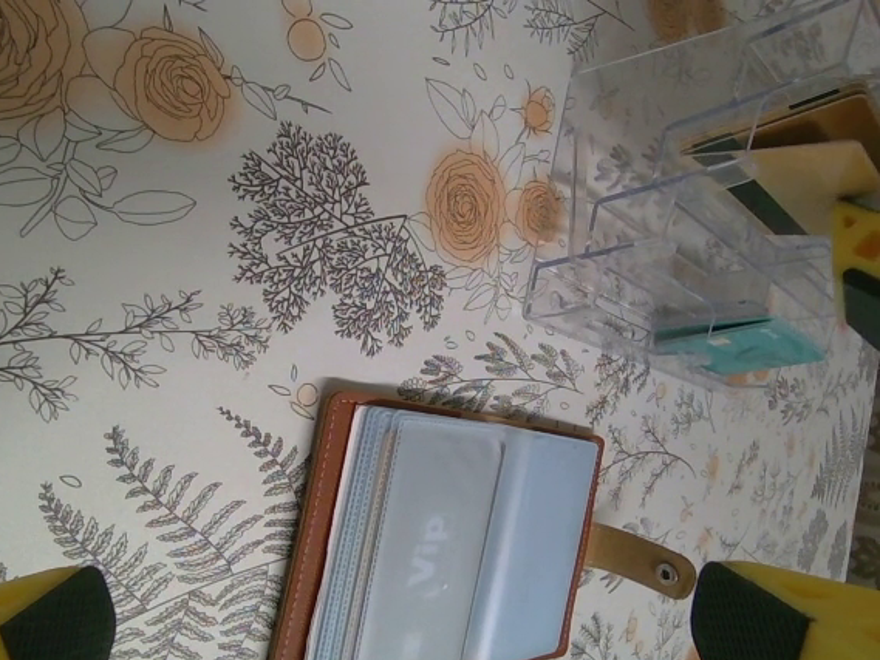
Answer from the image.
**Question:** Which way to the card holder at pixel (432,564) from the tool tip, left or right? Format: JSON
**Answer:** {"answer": "right"}

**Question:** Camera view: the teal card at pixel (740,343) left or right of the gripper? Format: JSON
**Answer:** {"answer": "right"}

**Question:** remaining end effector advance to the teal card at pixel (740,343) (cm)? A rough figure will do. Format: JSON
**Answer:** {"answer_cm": 20}

